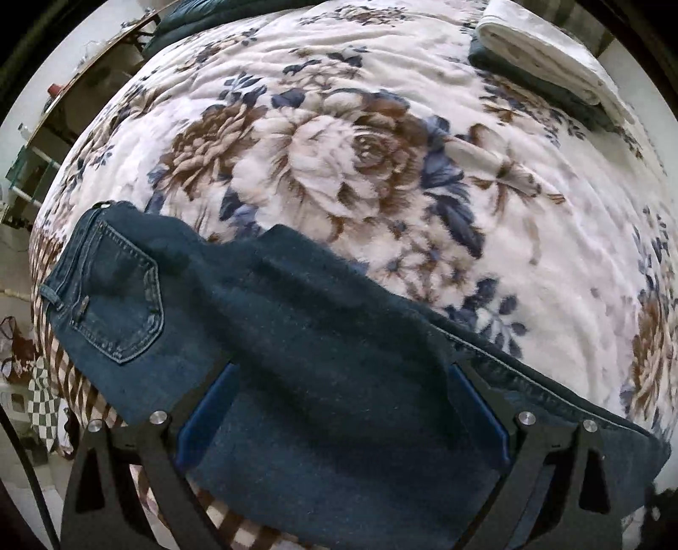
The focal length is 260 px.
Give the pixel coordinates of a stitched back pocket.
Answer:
(114, 292)

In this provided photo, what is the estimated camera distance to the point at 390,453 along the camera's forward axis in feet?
0.42

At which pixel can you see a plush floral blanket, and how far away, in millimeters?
(339, 139), 213 millimeters

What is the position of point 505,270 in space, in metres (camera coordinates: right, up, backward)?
(0.126, 0.013, -0.170)

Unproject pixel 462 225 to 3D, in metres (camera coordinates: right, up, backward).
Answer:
(0.094, 0.049, -0.183)

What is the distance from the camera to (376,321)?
0.488 ft

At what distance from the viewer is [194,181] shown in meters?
0.22

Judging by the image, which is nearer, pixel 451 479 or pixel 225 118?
pixel 451 479

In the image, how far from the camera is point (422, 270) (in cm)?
18.0

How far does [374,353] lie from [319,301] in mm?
45

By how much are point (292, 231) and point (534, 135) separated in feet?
0.93

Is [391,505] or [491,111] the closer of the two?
[391,505]

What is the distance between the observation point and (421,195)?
0.19 m

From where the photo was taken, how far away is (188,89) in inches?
11.56

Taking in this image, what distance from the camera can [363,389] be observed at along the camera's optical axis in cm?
14.0

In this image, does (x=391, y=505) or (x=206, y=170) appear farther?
(x=206, y=170)

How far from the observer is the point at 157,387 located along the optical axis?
14.3cm

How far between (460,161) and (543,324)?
156 millimetres

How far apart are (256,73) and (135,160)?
218 millimetres
